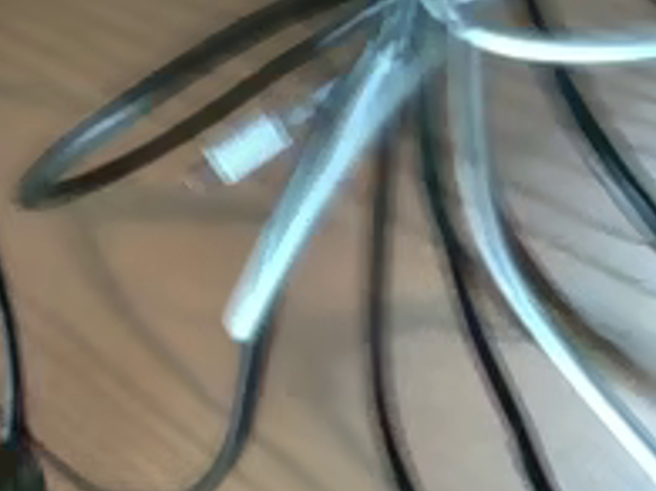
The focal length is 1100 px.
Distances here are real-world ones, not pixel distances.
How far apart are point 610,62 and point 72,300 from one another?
0.666 feet

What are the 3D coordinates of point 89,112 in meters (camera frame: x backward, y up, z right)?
(-0.317, 0.039, -0.069)

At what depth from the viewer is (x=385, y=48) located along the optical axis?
0.238 m

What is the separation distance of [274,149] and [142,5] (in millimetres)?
57

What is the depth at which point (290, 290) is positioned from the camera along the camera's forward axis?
279 millimetres

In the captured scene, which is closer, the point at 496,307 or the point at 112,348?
the point at 496,307

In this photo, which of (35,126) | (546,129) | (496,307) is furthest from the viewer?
(35,126)

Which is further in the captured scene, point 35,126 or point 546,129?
point 35,126

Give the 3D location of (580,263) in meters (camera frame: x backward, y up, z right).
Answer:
(-0.220, -0.003, 0.051)

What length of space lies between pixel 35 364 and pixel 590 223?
221 mm

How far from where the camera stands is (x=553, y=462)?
238 millimetres

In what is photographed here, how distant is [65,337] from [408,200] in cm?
15.5

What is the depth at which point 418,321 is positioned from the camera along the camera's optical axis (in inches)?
9.99

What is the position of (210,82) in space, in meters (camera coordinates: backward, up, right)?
(-0.279, 0.042, -0.030)

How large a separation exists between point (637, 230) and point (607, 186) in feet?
0.033

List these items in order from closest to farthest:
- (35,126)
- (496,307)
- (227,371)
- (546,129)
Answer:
1. (546,129)
2. (496,307)
3. (227,371)
4. (35,126)

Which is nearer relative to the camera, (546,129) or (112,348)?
(546,129)

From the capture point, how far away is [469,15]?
219mm

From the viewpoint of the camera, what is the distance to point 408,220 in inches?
9.73

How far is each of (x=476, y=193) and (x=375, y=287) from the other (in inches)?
1.57

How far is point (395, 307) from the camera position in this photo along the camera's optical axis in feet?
0.844

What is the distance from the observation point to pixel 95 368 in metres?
0.348

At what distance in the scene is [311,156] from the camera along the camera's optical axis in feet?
0.859
